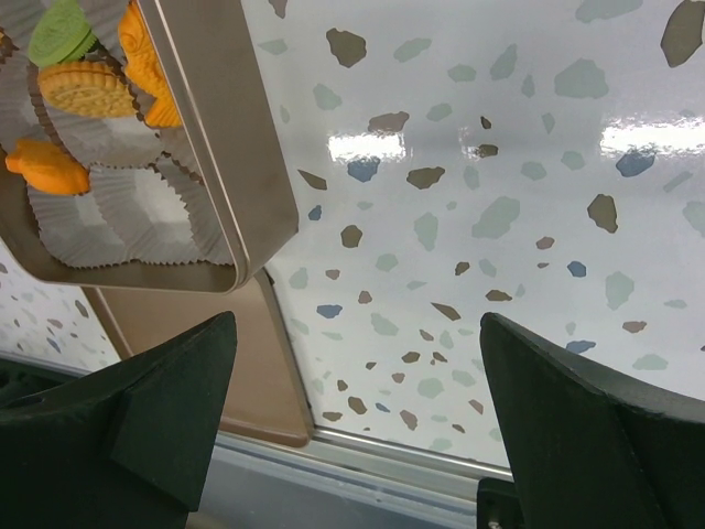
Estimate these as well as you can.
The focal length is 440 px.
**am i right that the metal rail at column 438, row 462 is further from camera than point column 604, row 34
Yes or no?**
yes

